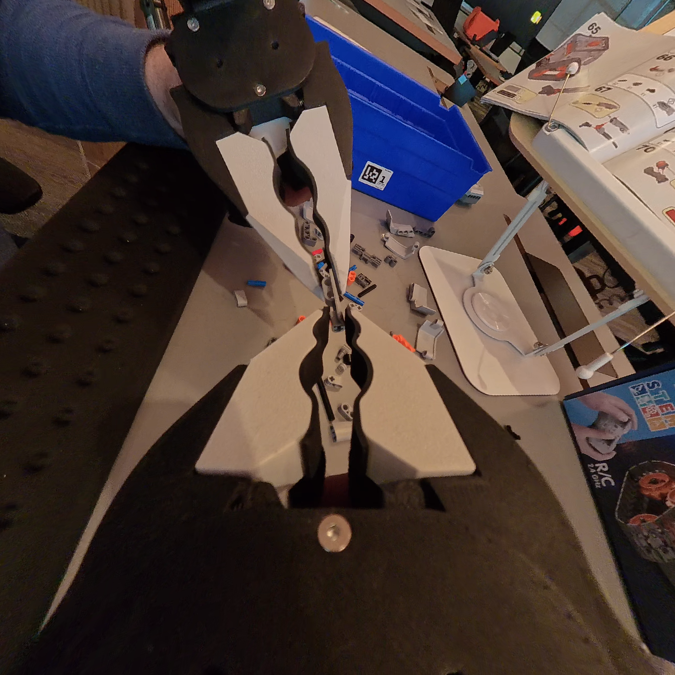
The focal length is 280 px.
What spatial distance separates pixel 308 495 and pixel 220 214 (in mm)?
256

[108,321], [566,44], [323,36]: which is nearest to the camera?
[108,321]

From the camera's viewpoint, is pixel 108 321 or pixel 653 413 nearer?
pixel 108 321

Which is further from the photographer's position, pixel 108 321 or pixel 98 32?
pixel 98 32

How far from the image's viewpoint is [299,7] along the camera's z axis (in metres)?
0.147

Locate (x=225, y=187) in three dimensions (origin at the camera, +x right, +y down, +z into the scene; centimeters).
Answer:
(-6.1, -8.2, 15.5)

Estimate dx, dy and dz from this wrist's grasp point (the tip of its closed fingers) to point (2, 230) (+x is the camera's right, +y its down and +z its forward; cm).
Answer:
(-24.5, -6.4, 5.5)

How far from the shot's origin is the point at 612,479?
11.16 inches

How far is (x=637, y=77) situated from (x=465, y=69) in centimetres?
622.4

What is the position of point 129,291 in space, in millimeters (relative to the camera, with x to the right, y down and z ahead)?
(-140, -31, 191)

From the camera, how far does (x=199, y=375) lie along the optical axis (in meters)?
0.202

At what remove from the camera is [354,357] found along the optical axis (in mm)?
106

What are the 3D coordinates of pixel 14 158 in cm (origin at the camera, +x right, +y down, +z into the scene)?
(-123.2, -68.1, 107.9)

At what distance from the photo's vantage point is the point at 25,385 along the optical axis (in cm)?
14.5

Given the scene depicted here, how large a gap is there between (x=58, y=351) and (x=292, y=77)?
19.7 centimetres

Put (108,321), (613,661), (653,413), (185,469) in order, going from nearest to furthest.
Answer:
(613,661) → (185,469) → (108,321) → (653,413)

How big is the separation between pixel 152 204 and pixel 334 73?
0.175m

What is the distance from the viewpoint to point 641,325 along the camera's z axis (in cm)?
263.9

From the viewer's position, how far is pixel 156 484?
0.060m

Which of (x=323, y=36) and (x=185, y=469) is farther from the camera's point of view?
(x=323, y=36)

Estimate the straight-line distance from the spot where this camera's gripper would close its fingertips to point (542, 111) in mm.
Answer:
310

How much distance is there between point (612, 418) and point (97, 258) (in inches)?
19.24

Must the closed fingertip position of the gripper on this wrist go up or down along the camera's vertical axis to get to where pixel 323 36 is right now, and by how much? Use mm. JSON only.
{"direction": "up", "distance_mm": 426}

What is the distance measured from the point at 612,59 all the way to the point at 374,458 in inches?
17.52

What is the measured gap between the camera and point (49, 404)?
0.146 metres

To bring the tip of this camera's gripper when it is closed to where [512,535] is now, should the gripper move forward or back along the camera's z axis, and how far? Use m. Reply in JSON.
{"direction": "back", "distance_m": 0.100}

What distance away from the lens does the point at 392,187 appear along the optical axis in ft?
1.353
